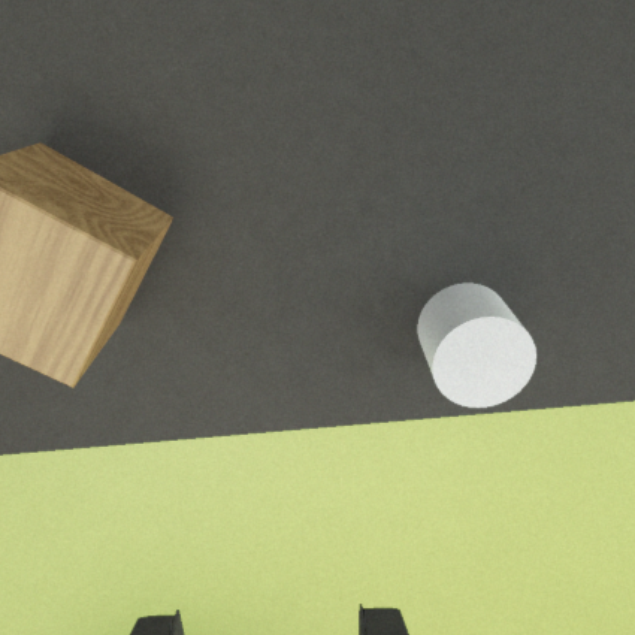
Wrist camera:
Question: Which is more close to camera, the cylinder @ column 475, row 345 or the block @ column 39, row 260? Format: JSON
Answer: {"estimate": "block"}

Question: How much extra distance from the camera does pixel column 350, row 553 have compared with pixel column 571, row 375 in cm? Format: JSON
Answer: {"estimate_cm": 3.1}

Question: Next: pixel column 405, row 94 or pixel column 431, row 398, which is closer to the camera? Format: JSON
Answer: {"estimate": "pixel column 405, row 94"}

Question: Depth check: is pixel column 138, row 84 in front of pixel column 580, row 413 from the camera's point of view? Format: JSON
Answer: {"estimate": true}

